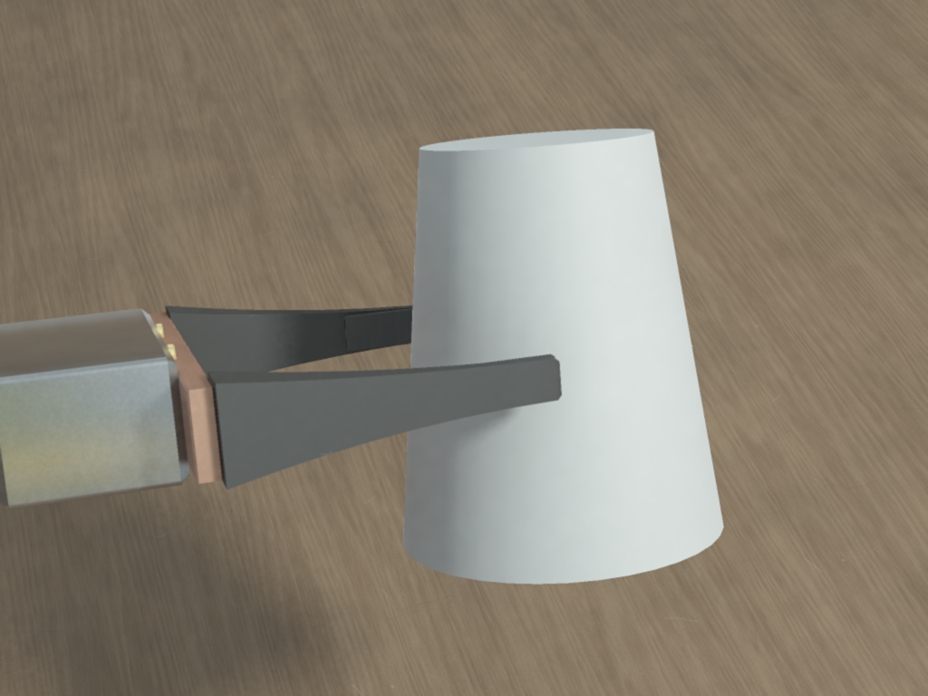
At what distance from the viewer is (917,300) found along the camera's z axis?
733mm

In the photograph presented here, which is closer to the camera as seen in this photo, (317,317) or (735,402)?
(317,317)

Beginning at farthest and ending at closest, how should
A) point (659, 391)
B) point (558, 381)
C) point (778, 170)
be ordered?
point (778, 170), point (659, 391), point (558, 381)

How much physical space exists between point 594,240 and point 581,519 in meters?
0.069

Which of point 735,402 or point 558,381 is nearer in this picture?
point 558,381

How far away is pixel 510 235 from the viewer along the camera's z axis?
37.8cm

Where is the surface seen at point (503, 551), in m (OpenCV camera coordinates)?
(0.010, 0.051, 0.386)

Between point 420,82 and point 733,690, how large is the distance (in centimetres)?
42.8

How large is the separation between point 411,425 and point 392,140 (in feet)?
1.634

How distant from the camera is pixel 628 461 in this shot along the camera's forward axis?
1.260 feet

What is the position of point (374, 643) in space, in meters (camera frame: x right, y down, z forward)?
(-0.034, 0.113, 0.592)

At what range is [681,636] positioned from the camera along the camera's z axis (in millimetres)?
592

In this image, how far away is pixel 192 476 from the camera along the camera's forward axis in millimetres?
656

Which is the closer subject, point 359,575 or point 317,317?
point 317,317

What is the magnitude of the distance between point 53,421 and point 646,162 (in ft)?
0.519

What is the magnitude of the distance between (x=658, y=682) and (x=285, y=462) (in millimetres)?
279

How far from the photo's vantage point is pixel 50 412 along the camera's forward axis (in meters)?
0.342

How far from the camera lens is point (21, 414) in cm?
34.1

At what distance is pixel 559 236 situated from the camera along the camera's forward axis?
0.377 meters

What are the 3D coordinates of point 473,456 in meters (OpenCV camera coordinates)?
(0.002, 0.027, 0.388)

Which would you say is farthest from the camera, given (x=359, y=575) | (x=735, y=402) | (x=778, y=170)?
(x=778, y=170)

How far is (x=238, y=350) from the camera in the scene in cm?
44.0

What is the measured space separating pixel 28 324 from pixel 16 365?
61mm
